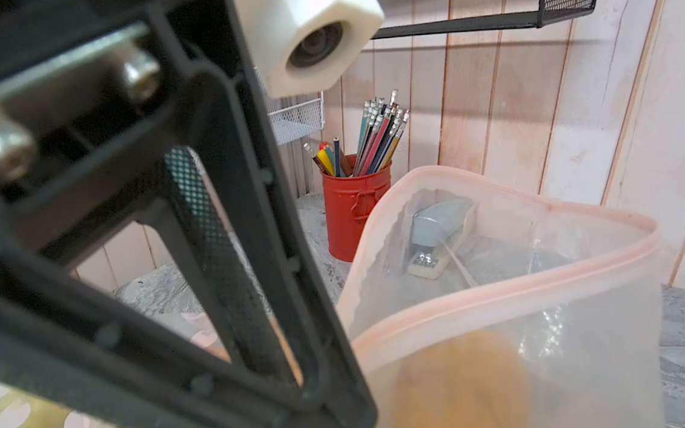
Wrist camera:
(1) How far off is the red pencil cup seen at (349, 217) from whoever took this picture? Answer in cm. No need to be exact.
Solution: approx. 55 cm
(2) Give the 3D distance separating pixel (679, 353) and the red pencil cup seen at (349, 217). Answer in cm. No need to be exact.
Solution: approx. 34 cm
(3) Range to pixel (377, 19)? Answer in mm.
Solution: approx. 113 mm
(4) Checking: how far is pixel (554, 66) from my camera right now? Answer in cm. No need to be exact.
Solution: approx. 53 cm
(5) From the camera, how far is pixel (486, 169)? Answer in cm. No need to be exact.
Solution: approx. 61 cm
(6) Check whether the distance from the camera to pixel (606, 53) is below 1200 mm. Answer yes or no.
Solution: yes
